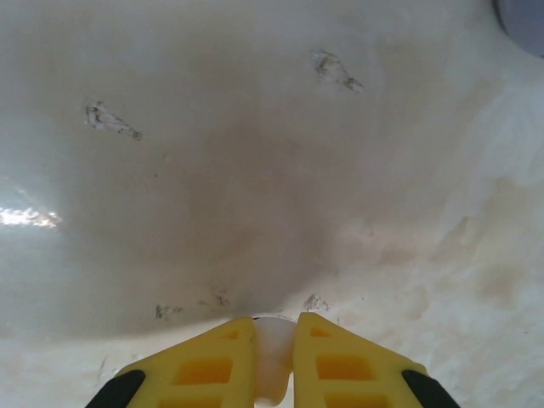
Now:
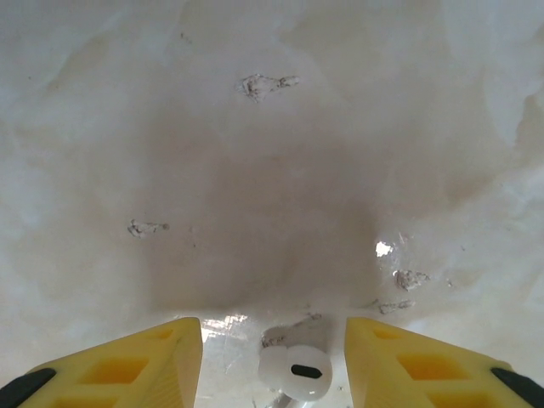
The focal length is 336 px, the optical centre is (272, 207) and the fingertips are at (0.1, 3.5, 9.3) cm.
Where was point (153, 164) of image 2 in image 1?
[173, 60]
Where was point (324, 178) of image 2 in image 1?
[318, 188]
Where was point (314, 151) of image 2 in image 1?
[328, 160]
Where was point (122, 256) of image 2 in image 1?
[54, 134]
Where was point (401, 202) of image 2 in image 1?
[352, 243]
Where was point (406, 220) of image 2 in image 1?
[346, 258]
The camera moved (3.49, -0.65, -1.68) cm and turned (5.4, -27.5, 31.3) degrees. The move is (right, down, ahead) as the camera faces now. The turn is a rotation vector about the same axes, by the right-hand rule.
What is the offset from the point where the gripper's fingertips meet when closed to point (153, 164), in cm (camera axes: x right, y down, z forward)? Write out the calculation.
Same point in image 1: (173, 60)
Lens distortion: small
Corrected for the turn = (173, 60) rotated by (-5.4, 27.5, -31.3) degrees = (282, 128)
Parallax in x = 282 - 153 = 129 px
Pixels from centre = 282 - 272 = 10 px
Depth = (focal length * move right - pixels from centre * move ahead) / parallax = (336 * 3.49 - 10 * (-1.68)) / 129 = (1172.64 - (-16.8)) / 129 = 1189.44 / 129 = 9.2 cm
Right of the camera = (x - centre x) * depth / focal length = (153 - 272) * 9.2 / 336 = -3.3 cm
Down from the camera = (y - centre y) * depth / focal length = (164 - 207) * 9.2 / 336 = -1.2 cm
From the fingertips = (right, down, depth) - fingertips = (-3.3, -1.2, 9.2) - (0.1, 3.5, 9.3) = (-3.4, -4.7, -0.1) cm
Is that point where the fingertips would close? no
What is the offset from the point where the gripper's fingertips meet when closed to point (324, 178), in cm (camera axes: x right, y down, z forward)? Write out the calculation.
Same point in image 1: (318, 188)
Lens distortion: small
Corrected for the turn = (318, 188) rotated by (-5.4, 27.5, -31.3) degrees = (487, 144)
Parallax in x = 487 - 324 = 163 px
Pixels from centre = 487 - 272 = 215 px
Depth = (focal length * move right - pixels from centre * move ahead) / parallax = (336 * 3.49 - 215 * (-1.68)) / 163 = (1172.64 - (-361.2)) / 163 = 1533.84 / 163 = 9.4 cm
Right of the camera = (x - centre x) * depth / focal length = (324 - 272) * 9.4 / 336 = 1.5 cm
Down from the camera = (y - centre y) * depth / focal length = (178 - 207) * 9.4 / 336 = -0.8 cm
From the fingertips = (right, down, depth) - fingertips = (1.5, -0.8, 9.4) - (0.1, 3.5, 9.3) = (1.4, -4.3, 0.1) cm
Is that point where the fingertips would close? no
